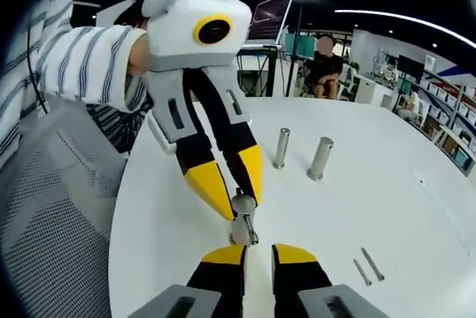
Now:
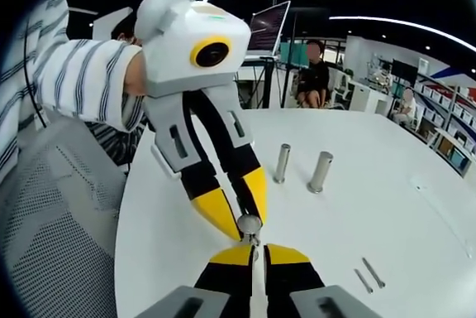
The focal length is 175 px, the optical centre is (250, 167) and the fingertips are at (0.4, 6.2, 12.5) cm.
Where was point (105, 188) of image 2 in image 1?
[106, 176]
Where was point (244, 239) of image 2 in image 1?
[238, 218]
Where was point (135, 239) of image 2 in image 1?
[132, 222]
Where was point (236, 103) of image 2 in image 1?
[235, 84]
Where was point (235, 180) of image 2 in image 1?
[230, 157]
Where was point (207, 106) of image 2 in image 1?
[206, 84]
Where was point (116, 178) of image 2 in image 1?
[117, 164]
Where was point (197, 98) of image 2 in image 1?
[196, 76]
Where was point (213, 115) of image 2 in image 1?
[212, 93]
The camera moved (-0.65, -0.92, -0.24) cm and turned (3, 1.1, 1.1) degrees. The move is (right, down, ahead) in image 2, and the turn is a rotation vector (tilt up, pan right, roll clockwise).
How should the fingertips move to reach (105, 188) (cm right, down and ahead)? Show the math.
Same point in image 1: (106, 176)
Lens distortion: too large to triangulate
Estimated depth ≈ 20.3 cm
Right of the camera ≈ -22.8 cm
Down from the camera ≈ 3.3 cm
From the fingertips = (right, down, depth) - fingertips = (-22.8, 3.3, 20.3) - (0.4, 6.2, 12.5) = (-23.2, -2.9, 7.8) cm
If I closed now, would that point be between the fingertips? no
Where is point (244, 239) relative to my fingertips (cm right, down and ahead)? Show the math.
Same point in image 1: (238, 218)
Lens distortion: small
Without the rotation = (238, 218) rotated by (-3, -1.1, -1.1) degrees = (235, 228)
Parallax in y = 228 - 239 = -11 px
Pixels from centre = 228 - 167 = 61 px
Depth = (focal length * move down - pixels from centre * move ahead) / parallax = (175 * (-0.92) - 61 * (-0.24)) / (-11) = (-161 - (-14.64)) / (-11) = -146.36 / (-11) = 13.3 cm
Right of the camera ≈ -0.4 cm
Down from the camera ≈ 5.8 cm
From the fingertips = (right, down, depth) - fingertips = (-0.4, 5.8, 13.3) - (0.4, 6.2, 12.5) = (-0.8, -0.4, 0.8) cm
If I closed now, would that point be between the fingertips? maybe
